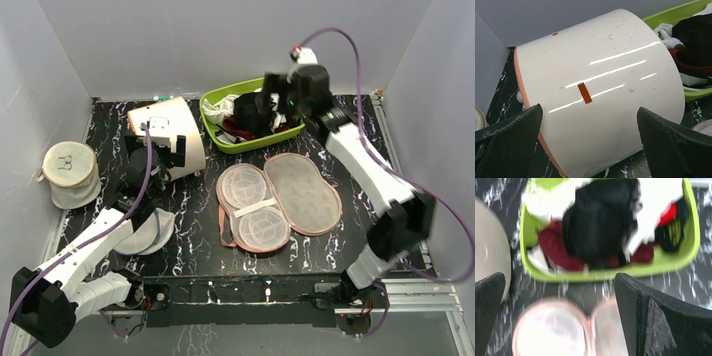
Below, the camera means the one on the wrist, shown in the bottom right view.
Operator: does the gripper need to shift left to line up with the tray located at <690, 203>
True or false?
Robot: False.
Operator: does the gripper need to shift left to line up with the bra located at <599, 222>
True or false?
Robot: False.
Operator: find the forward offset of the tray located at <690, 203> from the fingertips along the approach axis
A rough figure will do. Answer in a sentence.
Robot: Along where the gripper points, the separation between its tips and the tray located at <690, 203> is 21 centimeters.
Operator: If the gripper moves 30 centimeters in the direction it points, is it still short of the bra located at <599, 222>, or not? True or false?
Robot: False.
